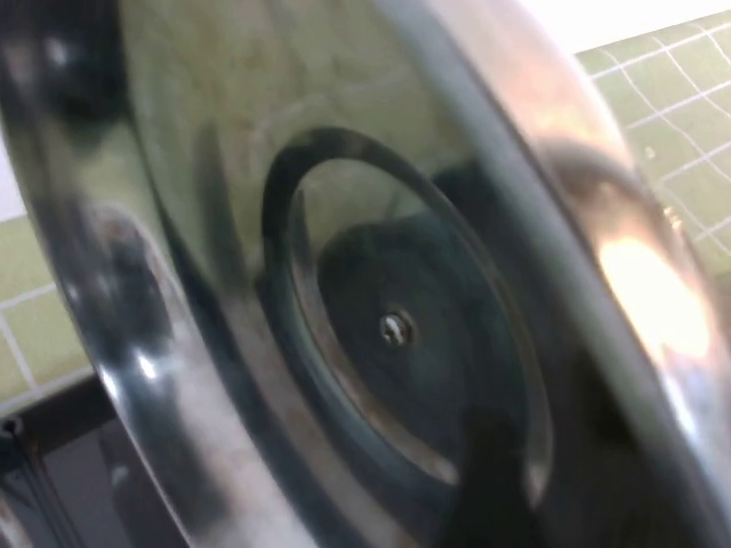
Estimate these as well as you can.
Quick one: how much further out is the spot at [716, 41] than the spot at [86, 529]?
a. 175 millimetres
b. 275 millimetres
b.
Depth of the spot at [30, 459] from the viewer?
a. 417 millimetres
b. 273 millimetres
b.
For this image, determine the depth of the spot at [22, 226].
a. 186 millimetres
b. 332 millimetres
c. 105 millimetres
b.
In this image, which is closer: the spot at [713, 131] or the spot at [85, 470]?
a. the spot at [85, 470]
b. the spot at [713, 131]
a.
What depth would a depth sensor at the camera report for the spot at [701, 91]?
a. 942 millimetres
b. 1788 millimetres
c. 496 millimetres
c.
